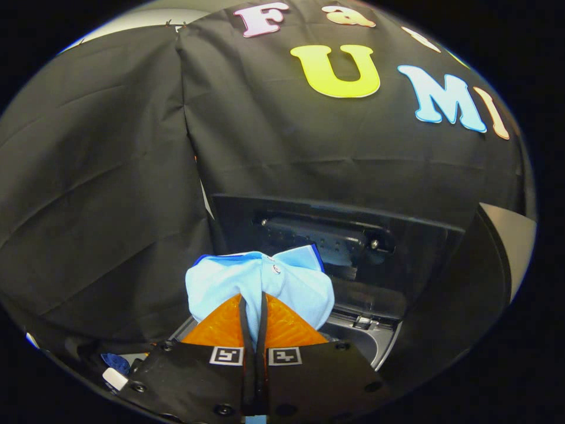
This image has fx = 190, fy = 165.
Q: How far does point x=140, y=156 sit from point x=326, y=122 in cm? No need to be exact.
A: 68
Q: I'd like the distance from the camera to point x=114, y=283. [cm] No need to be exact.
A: 46
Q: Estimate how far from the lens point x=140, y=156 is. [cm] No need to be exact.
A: 51
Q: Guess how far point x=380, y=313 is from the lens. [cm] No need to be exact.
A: 25
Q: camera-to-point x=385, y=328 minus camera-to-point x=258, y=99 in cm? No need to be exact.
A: -37
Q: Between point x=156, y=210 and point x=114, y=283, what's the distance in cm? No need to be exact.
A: 37
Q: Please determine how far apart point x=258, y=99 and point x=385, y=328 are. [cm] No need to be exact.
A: 84
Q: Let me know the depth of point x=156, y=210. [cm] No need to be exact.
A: 59
